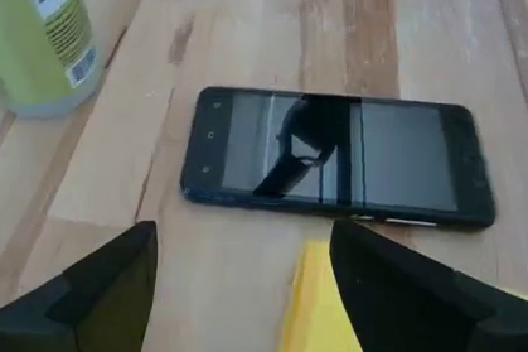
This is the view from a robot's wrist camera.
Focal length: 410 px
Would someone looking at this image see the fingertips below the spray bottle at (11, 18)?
Yes.
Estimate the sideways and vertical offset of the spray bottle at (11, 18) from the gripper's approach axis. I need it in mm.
Left: 106 millimetres / up: 55 millimetres.
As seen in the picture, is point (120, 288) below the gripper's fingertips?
Yes.
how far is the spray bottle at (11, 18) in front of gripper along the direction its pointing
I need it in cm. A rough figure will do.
Approximately 11 centimetres.
